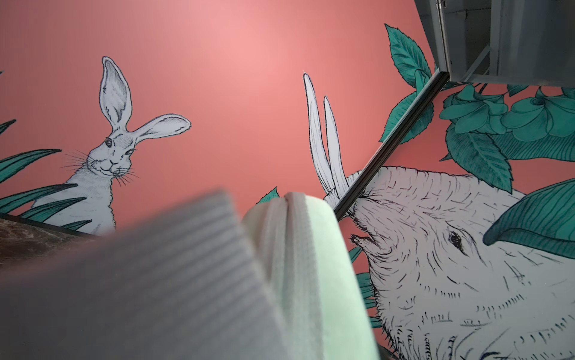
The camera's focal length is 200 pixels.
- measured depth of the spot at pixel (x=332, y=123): 62.6 cm.
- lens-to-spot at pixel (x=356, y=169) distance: 75.6 cm.
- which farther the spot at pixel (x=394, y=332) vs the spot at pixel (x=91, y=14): The spot at pixel (x=394, y=332).
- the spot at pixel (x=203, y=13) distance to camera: 37.8 cm.
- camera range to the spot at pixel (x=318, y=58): 52.2 cm.
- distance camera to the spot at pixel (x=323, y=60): 53.1 cm.
